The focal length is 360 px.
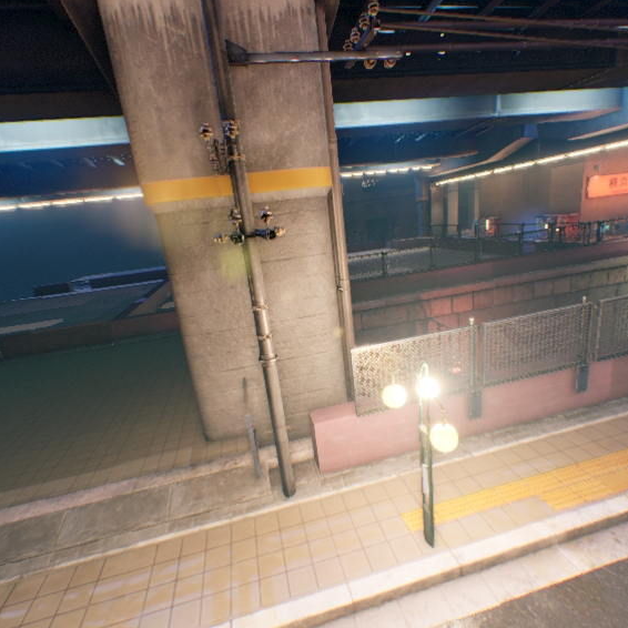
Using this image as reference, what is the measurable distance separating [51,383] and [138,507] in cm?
799

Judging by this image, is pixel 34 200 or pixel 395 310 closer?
pixel 395 310

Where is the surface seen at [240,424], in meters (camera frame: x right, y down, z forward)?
(-1.49, 2.23, 7.14)

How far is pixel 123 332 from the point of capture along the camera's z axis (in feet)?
49.3

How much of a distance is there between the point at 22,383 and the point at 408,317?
1556 centimetres

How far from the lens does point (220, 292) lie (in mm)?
6472

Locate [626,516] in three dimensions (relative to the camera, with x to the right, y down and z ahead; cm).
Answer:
(424, 275, 477)

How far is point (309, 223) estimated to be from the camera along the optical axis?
654cm

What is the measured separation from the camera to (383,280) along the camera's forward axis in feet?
56.0

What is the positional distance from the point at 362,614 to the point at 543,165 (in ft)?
119

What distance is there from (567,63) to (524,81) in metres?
1.19

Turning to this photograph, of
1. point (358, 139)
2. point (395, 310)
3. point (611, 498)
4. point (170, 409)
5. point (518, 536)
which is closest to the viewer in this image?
point (518, 536)

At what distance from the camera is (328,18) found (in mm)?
6523

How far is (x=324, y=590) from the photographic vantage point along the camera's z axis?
4176mm

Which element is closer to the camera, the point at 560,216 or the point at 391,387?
the point at 391,387

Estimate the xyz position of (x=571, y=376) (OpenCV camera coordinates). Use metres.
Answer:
(4.97, 1.21, 6.79)

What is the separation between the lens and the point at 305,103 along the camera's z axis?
6034 mm

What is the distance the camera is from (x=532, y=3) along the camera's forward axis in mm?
10219

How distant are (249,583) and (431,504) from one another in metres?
2.46

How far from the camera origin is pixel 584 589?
404 centimetres

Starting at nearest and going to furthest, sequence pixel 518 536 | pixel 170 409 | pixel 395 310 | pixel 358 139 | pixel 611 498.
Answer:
1. pixel 518 536
2. pixel 611 498
3. pixel 170 409
4. pixel 395 310
5. pixel 358 139

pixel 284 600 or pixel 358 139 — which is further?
pixel 358 139

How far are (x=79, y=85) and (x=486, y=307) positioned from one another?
1842 cm
